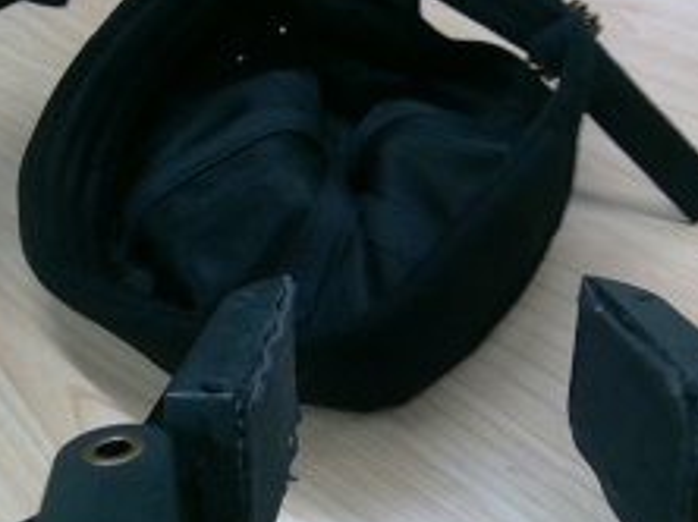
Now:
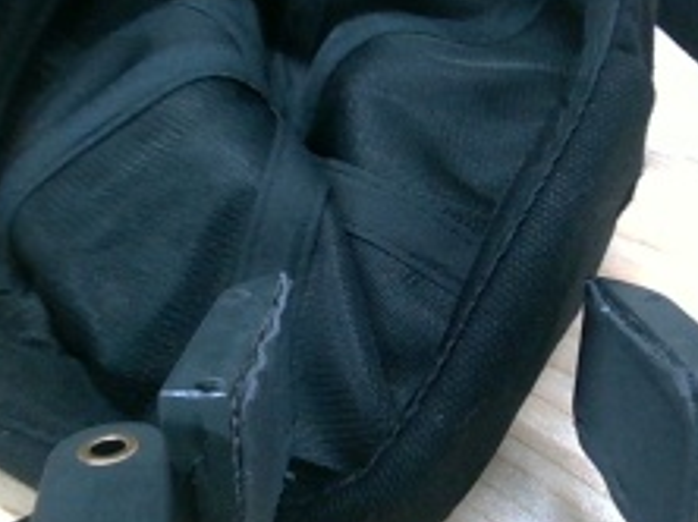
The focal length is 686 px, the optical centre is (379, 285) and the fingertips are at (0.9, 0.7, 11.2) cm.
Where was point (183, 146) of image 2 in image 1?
[266, 175]
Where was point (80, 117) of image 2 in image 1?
[197, 150]
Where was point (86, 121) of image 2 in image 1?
[201, 153]
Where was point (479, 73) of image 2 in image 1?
[474, 150]
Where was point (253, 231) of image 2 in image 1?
[307, 235]
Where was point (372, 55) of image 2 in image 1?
[401, 128]
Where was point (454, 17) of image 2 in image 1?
[462, 111]
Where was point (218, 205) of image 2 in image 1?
[285, 216]
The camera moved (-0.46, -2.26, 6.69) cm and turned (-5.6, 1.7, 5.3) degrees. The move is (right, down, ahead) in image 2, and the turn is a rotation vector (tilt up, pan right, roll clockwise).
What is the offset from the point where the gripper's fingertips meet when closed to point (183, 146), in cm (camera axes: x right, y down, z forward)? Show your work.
Match in image 1: (266, 175)
Lens distortion: small
With the camera's turn undone = (266, 175) rotated by (5.6, -1.7, -5.3) degrees = (229, 116)
Parallax in x = 229 - 183 = 46 px
Pixels from centre = 229 - 379 = -150 px
Depth = (focal length * move right - pixels from centre * move ahead) / parallax = (686 * (-0.46) - (-150) * 6.69) / 46 = (-315.56 - (-1003.5)) / 46 = 687.94 / 46 = 15.0 cm
Right of the camera = (x - centre x) * depth / focal length = (183 - 379) * 15.0 / 686 = -4.3 cm
Down from the camera = (y - centre y) * depth / focal length = (146 - 285) * 15.0 / 686 = -3.0 cm
Offset = (right, down, depth) - fingertips = (-4.3, -3.0, 15.0) - (0.9, 0.7, 11.2) = (-5.2, -3.7, 3.8) cm
Between the fingers? no
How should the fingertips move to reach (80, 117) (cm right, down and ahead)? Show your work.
Match in image 1: (197, 150)
Lens distortion: small
With the camera's turn undone = (197, 150) rotated by (5.6, -1.7, -5.3) degrees = (155, 96)
Parallax in x = 155 - 80 = 75 px
Pixels from centre = 155 - 379 = -224 px
Depth = (focal length * move right - pixels from centre * move ahead) / parallax = (686 * (-0.46) - (-224) * 6.69) / 75 = (-315.56 - (-1498.56)) / 75 = 1183 / 75 = 15.8 cm
Right of the camera = (x - centre x) * depth / focal length = (80 - 379) * 15.8 / 686 = -6.9 cm
Down from the camera = (y - centre y) * depth / focal length = (117 - 285) * 15.8 / 686 = -3.9 cm
Offset = (right, down, depth) - fingertips = (-6.9, -3.9, 15.8) - (0.9, 0.7, 11.2) = (-7.8, -4.6, 4.6) cm
Between the fingers? no
